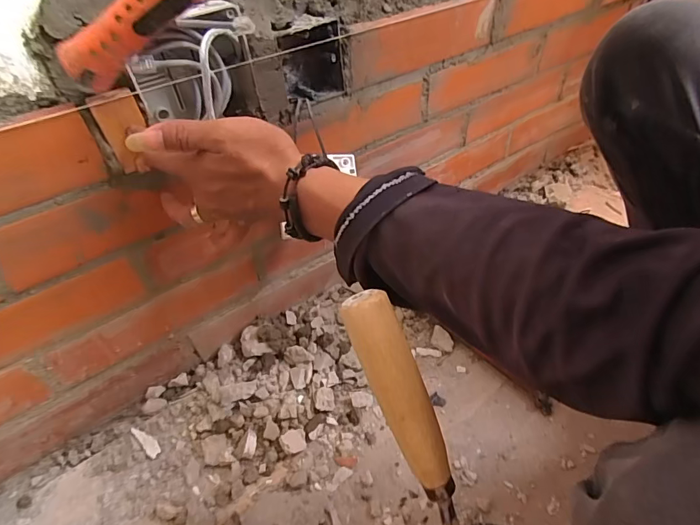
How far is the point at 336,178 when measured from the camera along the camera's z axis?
0.298 meters

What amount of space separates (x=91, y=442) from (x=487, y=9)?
2.308 feet

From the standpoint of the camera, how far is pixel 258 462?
47.6cm

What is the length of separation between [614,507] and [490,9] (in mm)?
573

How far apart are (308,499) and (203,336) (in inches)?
9.18

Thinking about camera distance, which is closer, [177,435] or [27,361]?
[27,361]

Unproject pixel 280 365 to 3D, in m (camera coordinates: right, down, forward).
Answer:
(-0.086, 0.129, 0.546)

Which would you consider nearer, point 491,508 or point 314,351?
point 491,508

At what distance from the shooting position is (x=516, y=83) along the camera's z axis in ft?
2.125

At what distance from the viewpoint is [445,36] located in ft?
1.691

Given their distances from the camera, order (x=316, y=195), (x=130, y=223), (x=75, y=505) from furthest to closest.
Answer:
1. (x=75, y=505)
2. (x=130, y=223)
3. (x=316, y=195)

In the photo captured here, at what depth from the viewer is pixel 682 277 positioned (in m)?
0.163

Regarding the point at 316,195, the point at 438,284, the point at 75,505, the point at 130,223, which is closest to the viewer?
the point at 438,284

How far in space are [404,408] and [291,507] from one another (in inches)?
9.54

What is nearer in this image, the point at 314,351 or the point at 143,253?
the point at 143,253

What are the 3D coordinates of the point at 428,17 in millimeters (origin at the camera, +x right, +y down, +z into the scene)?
(90, -278, 480)

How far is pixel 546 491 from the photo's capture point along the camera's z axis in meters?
0.430

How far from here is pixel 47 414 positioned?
0.473m

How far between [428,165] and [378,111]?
0.522ft

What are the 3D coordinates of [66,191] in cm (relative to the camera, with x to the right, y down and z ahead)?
(-23.2, -5.8, 36.7)

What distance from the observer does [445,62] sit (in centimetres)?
53.9

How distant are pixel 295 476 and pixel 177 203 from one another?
0.991 feet

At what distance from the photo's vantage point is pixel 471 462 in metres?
0.452
